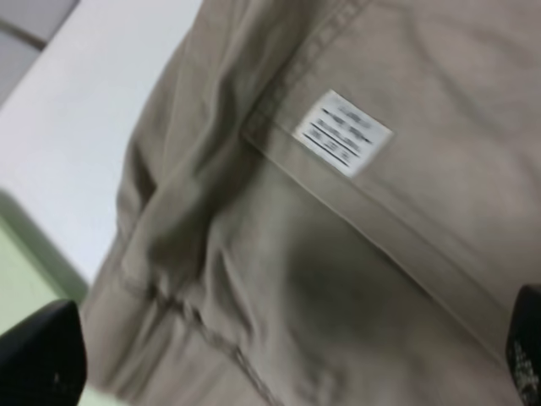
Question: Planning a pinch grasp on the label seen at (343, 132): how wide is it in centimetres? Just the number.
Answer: 3.5

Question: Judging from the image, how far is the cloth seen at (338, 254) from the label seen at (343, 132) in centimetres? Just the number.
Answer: 5.2

